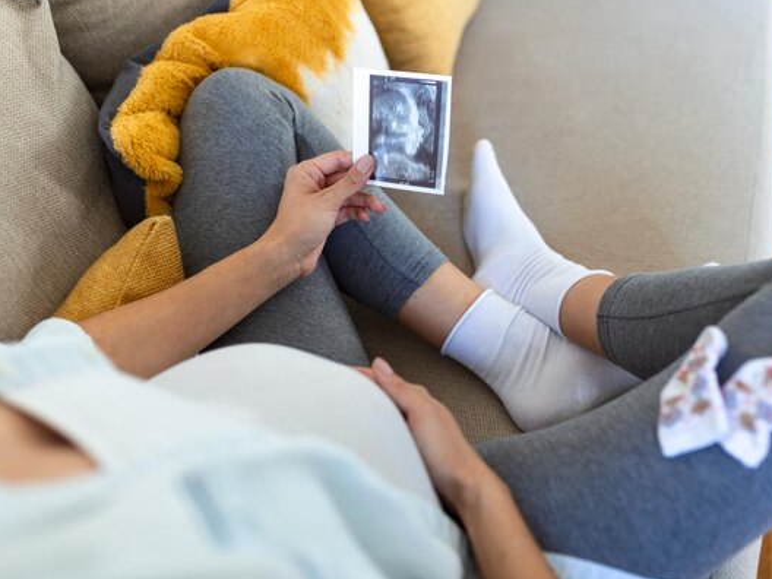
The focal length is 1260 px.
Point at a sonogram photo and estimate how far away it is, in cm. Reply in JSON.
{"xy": [407, 129], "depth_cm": 124.5}
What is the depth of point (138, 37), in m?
1.425
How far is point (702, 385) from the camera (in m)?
1.009
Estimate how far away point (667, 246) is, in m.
1.432
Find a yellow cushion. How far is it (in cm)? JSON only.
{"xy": [127, 271], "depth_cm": 118.3}
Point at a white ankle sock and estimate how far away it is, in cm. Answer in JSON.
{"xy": [531, 364], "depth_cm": 126.7}
